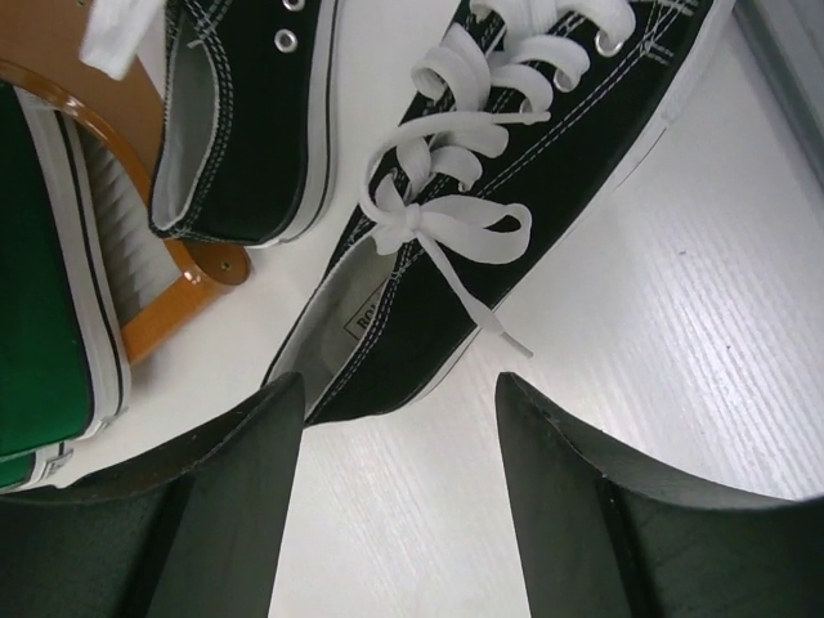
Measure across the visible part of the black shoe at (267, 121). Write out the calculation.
Actual size ≈ 7.1 cm
Opposite edges: (164, 119), (330, 123)
Size in the image = √((330 − 164)² + (123 − 119)²) = 166 px
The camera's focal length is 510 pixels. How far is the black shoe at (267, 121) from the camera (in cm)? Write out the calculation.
Depth = focal length × actual size ÷ size in the image = 510 × 7.1 ÷ 166 = 21.8 cm
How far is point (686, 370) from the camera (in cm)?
20.1
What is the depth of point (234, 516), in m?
0.09
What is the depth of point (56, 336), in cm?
25.5
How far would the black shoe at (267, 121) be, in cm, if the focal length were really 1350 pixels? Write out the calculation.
Depth = focal length × actual size ÷ size in the image = 1350 × 7.1 ÷ 166 = 57.7 cm
